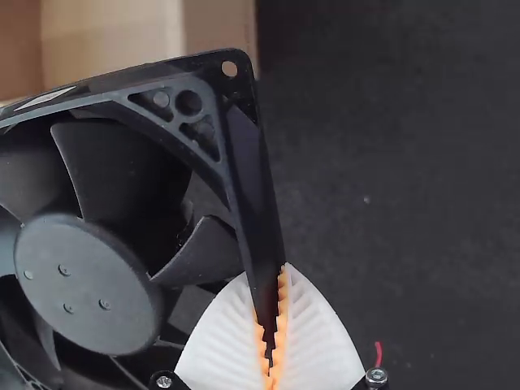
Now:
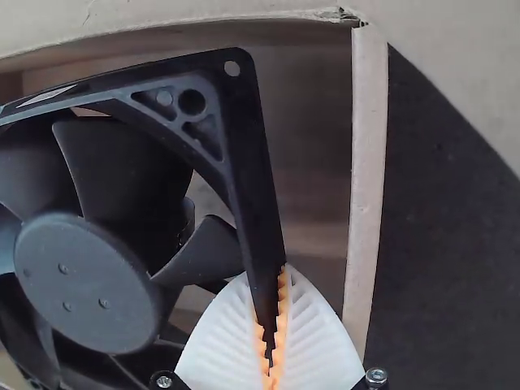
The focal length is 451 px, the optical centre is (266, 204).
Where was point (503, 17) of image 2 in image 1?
out of view
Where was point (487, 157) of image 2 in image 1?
out of view
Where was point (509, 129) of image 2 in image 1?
out of view
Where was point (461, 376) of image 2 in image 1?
[375, 143]
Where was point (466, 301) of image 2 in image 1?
[361, 59]
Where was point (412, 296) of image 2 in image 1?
[311, 54]
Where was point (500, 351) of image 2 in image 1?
[410, 116]
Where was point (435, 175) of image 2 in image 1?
out of view
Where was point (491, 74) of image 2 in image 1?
out of view
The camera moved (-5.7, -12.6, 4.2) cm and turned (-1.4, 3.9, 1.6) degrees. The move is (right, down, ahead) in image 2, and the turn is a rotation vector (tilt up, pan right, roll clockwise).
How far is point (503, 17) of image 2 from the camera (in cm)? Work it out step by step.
In image 1: out of view, so can't triangulate
Depth by eye ≈ 13.6 cm
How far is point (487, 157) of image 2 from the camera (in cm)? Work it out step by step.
In image 1: out of view, so can't triangulate
Depth by eye ≈ 15.7 cm
